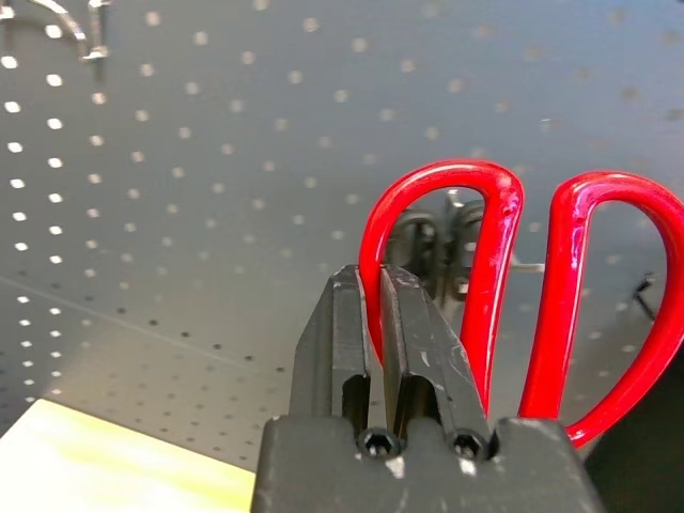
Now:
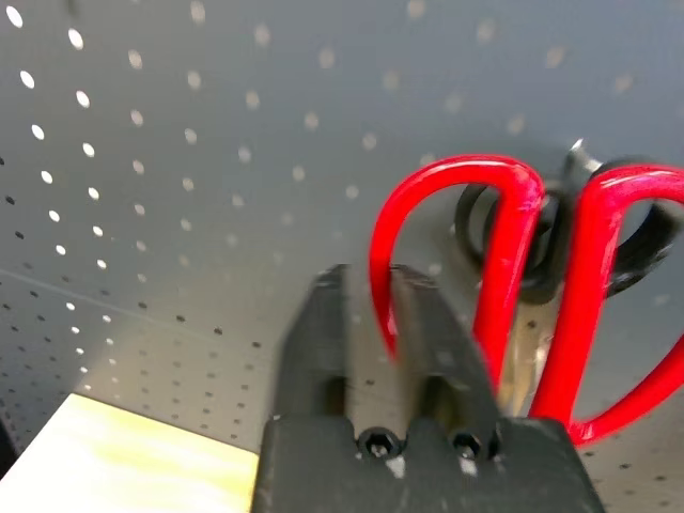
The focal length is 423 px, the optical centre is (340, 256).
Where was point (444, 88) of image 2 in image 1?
[366, 146]
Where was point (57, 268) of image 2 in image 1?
[48, 276]
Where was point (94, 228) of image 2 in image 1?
[88, 241]
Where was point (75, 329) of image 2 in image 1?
[55, 333]
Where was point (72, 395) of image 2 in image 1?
[40, 401]
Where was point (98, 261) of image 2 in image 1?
[87, 270]
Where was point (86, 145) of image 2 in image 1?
[92, 173]
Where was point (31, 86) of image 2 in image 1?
[55, 126]
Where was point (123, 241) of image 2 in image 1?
[112, 252]
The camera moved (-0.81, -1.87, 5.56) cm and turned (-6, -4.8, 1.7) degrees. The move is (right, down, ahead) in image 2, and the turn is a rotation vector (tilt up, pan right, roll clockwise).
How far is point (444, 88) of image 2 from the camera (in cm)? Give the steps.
In image 1: (366, 146)
Lens distortion: small
With the camera's turn undone = (366, 146) rotated by (6, 4.8, -1.7) degrees = (399, 95)
Shift in x = 399 − 444 = -45 px
Pixels from centre = 399 − 340 = 59 px
Depth = (focal length × move right − pixels from centre × move ahead) ÷ shift = (423 × (-0.81) − 59 × 5.56) ÷ (-45) = (-342.63 − 328.04) ÷ (-45) = -670.67 ÷ (-45) = 14.9 cm
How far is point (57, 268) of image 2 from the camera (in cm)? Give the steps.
In image 1: (48, 276)
Lens distortion: small
With the camera's turn undone = (48, 276) rotated by (6, 4.8, -1.7) degrees = (98, 239)
Shift in x = 98 − 57 = 41 px
Pixels from centre = 98 − 340 = -242 px
Depth = (focal length × move right − pixels from centre × move ahead) ÷ shift = (423 × (-0.81) − (-242) × 5.56) ÷ 41 = (-342.63 − (-1345.52)) ÷ 41 = 1002.89 ÷ 41 = 24.5 cm
